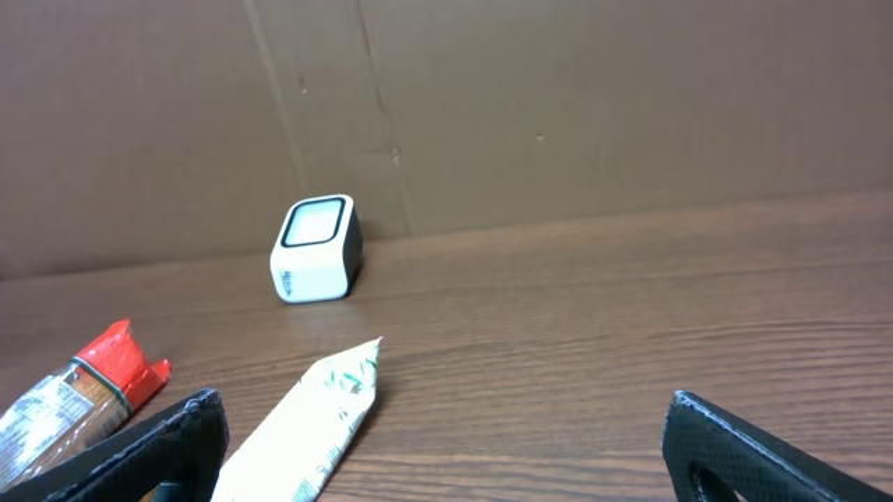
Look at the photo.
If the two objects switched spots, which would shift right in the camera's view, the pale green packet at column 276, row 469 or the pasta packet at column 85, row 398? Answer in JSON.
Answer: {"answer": "the pasta packet"}
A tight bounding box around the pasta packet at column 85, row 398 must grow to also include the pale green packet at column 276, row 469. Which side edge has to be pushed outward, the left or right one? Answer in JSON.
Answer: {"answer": "right"}
